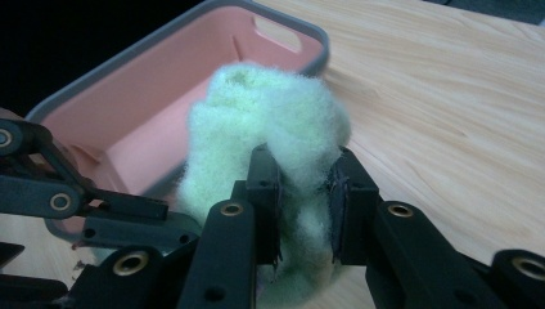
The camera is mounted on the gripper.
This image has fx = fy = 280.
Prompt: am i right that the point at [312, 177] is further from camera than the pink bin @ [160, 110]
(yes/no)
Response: no

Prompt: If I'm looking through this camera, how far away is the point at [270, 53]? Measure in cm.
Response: approx. 34.1 cm

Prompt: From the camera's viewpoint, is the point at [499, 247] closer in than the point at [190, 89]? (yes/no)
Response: yes

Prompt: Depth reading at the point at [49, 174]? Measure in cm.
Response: approx. 8.7 cm

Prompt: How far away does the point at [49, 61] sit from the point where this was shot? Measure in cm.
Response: approx. 41.7 cm

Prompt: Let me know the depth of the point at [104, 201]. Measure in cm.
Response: approx. 9.1 cm

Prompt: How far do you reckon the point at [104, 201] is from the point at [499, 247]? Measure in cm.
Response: approx. 25.4 cm

